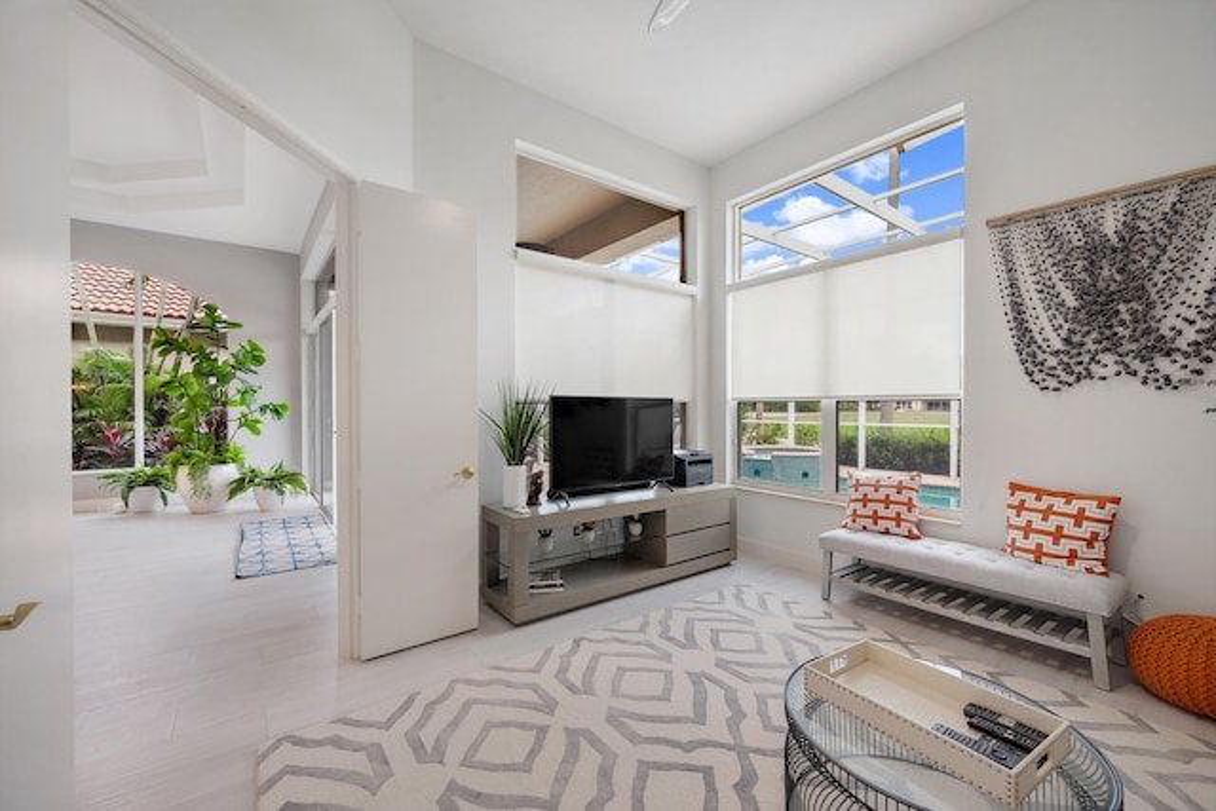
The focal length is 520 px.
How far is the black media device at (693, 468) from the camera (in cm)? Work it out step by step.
Opposite edges: (673, 468), (714, 468)
Real span ~ 29.6 cm
Apparent span = 714 - 673 = 41 px
Depth = focal length * real span / apparent span = 520 * 29.6 / 41 = 375.4 cm
